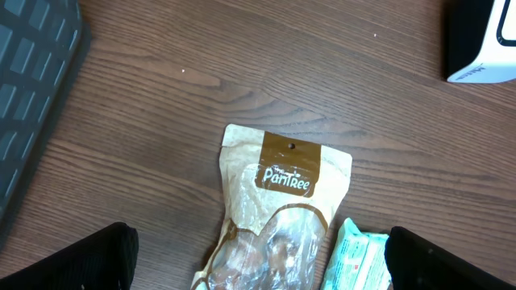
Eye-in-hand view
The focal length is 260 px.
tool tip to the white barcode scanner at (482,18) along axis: 23.7 centimetres
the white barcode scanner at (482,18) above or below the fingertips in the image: Above
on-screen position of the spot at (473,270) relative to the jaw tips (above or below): Below
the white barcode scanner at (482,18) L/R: Right
